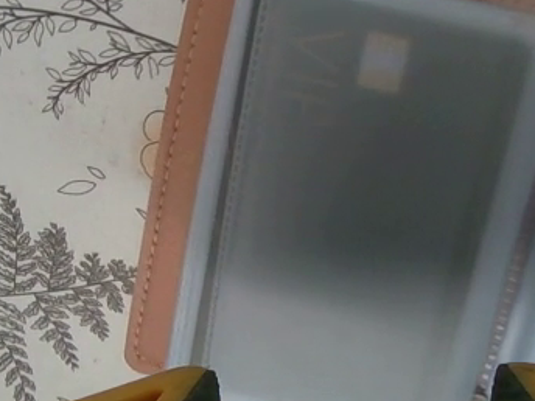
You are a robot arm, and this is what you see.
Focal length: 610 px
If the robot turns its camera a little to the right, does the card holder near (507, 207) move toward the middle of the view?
yes
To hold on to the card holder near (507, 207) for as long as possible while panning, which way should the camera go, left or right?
right
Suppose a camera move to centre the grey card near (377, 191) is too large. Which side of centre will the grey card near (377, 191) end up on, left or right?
left
